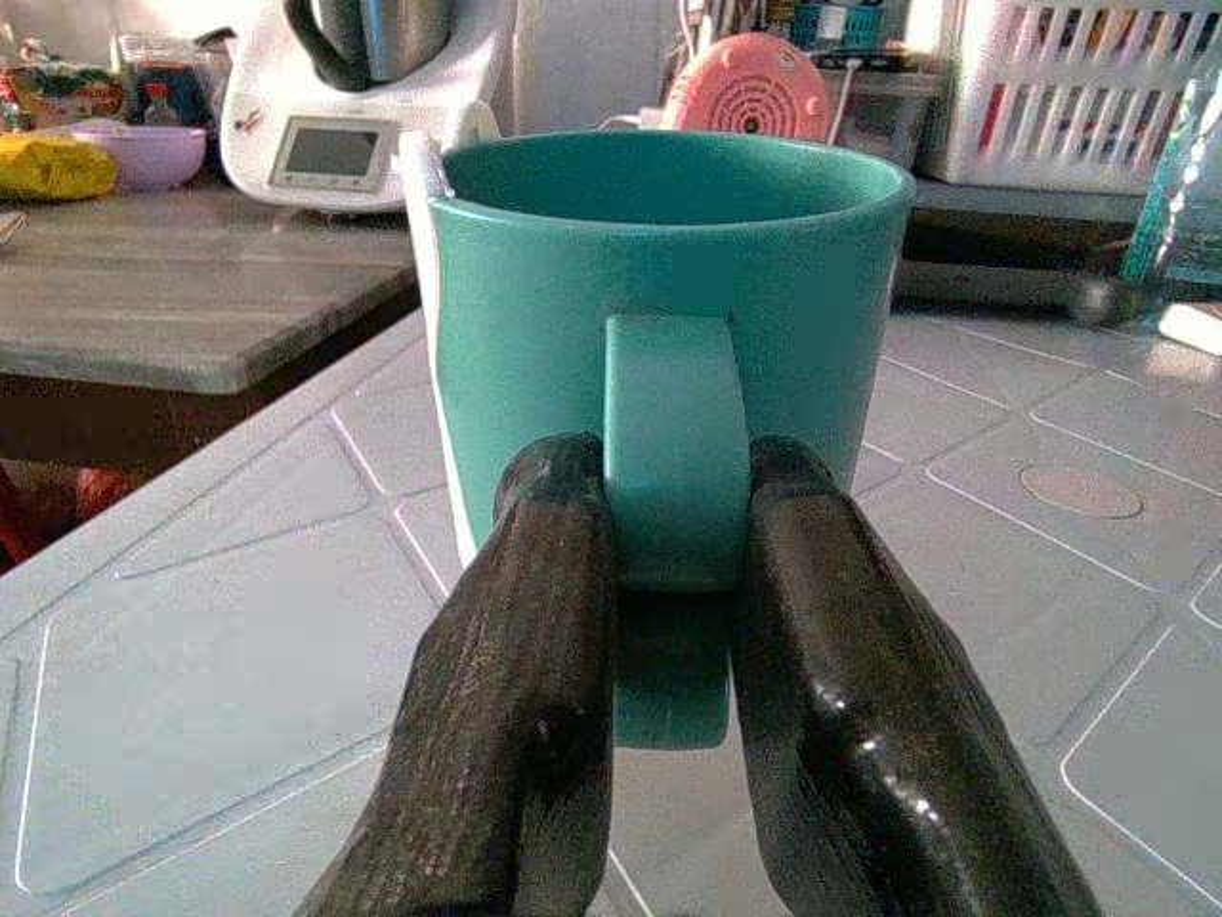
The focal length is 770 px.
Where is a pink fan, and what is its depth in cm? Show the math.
Pixel: (753, 85)
Opposite edges: (678, 77), (825, 89)
Size in the image = √((825 - 678)² + (89 - 77)²) = 147 px
Actual size ≈ 11.4 cm
Depth = focal length × actual size / size in the image = 770 × 11.4 / 147 = 59.7 cm
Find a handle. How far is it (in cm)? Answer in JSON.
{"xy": [346, 75], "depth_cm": 77.7}
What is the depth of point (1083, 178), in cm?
61.6
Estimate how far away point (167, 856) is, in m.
0.16
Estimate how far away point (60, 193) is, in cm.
80.7
